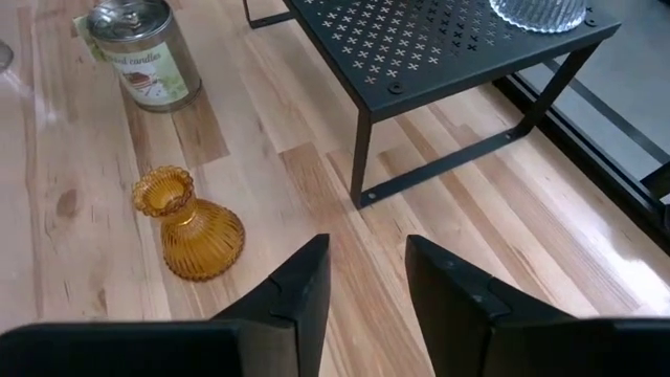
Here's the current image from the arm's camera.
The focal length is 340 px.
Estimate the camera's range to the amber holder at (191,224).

24.2 cm

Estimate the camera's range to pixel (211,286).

27.3 cm

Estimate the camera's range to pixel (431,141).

35.8 cm

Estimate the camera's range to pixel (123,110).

37.0 cm

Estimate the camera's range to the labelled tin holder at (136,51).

30.6 cm

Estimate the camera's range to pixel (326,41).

22.9 cm

